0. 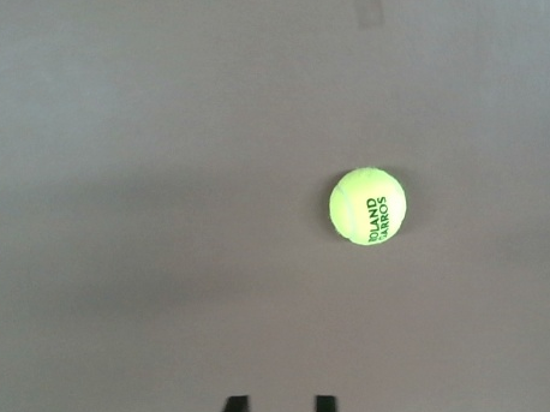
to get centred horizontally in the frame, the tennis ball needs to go left.
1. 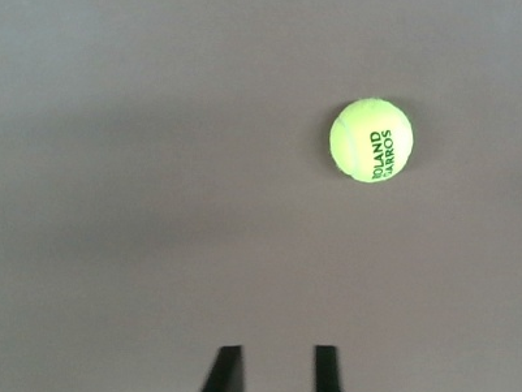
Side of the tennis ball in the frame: right.
